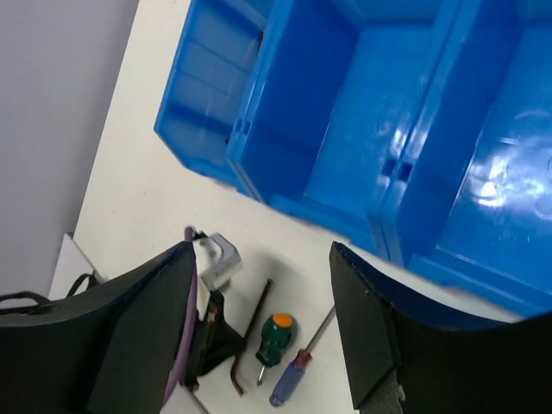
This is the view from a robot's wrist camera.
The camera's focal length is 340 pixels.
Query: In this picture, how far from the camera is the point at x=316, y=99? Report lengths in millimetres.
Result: 352
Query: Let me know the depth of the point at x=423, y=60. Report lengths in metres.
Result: 0.211
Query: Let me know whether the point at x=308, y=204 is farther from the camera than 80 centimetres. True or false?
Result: false
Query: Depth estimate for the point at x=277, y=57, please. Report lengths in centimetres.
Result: 29.9
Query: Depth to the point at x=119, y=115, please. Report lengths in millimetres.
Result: 718
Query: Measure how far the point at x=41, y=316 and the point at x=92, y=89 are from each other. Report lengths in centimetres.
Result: 82.9
